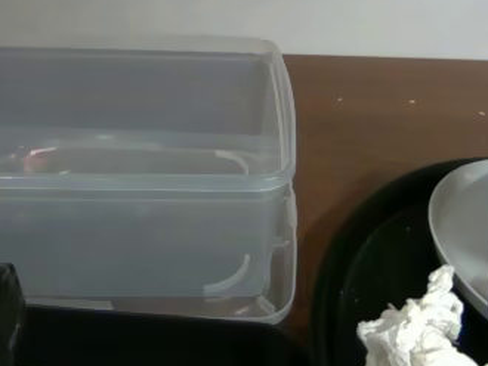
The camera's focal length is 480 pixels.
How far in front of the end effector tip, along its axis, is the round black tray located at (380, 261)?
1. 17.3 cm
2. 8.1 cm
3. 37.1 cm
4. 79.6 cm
1
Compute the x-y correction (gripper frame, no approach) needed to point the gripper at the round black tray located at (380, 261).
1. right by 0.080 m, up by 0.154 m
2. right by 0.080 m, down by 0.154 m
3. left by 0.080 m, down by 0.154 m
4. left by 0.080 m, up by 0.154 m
2
